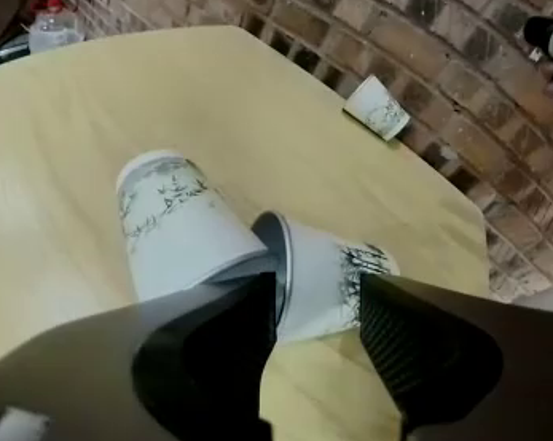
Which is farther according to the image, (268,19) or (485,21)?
(268,19)

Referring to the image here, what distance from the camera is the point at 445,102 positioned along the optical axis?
27.8 centimetres

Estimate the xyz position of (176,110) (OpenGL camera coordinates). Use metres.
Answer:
(-0.106, 0.107, -0.223)

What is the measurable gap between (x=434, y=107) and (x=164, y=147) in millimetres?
371

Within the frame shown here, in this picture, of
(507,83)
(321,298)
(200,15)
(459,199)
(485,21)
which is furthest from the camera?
(200,15)

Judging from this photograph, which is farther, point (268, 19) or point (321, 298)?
point (268, 19)

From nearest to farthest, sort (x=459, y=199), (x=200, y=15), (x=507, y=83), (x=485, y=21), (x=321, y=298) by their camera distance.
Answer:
(x=321, y=298) < (x=485, y=21) < (x=507, y=83) < (x=459, y=199) < (x=200, y=15)

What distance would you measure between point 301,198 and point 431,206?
20.0cm

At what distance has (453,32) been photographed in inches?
8.15

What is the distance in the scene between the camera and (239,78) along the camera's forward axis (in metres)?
0.288

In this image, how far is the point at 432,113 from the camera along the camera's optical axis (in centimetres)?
30.1

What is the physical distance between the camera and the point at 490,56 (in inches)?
7.80

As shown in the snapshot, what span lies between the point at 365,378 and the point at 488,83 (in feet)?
1.271

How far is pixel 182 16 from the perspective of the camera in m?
0.447

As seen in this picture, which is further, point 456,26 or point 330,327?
point 456,26

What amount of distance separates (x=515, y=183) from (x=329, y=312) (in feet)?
1.348

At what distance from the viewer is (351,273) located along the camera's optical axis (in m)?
0.128

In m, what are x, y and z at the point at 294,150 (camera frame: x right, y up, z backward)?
(0.018, 0.076, -0.253)

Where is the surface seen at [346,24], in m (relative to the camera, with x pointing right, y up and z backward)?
(0.103, 0.303, -0.284)

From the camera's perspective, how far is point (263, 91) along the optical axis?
29.2 centimetres

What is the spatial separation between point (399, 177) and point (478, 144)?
0.159 m

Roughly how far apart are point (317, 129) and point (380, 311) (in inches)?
10.00

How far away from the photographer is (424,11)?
0.210 metres
